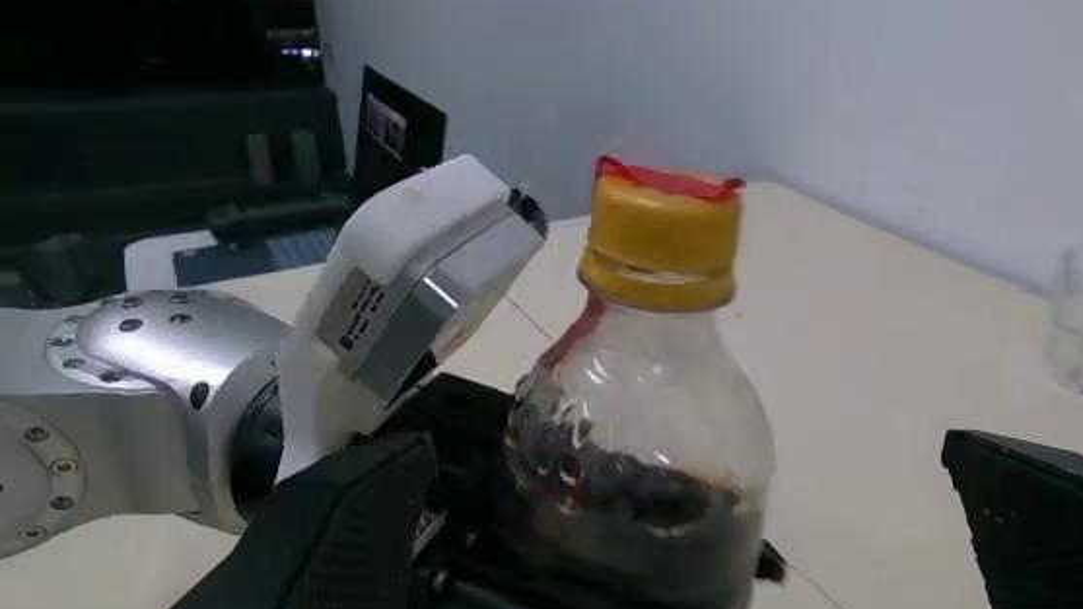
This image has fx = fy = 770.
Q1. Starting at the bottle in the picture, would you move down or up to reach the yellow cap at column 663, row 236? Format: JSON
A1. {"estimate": "up"}

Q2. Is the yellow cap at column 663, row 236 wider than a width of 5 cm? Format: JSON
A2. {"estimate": false}

